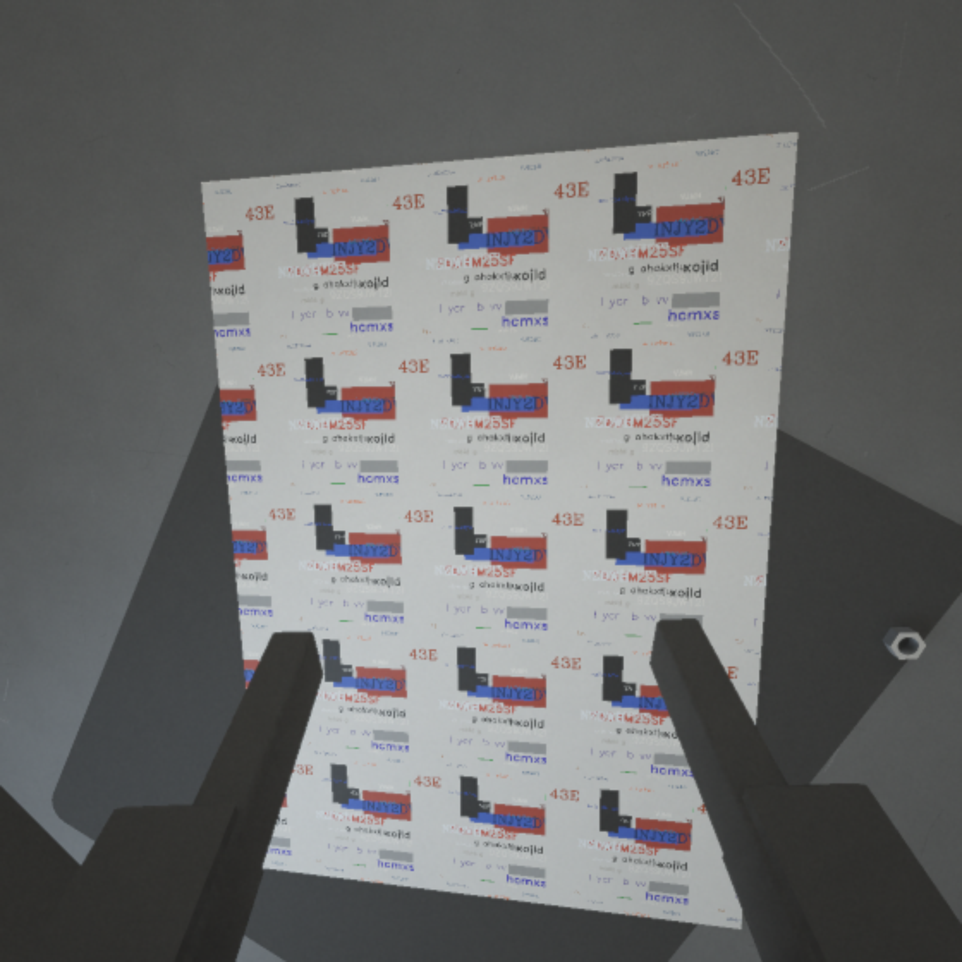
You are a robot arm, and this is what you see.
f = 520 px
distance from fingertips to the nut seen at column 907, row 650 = 15.8 cm.
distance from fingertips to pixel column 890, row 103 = 20.6 cm.
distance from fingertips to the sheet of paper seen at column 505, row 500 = 7.4 cm.
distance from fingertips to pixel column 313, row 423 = 11.8 cm.
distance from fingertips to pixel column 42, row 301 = 23.2 cm.
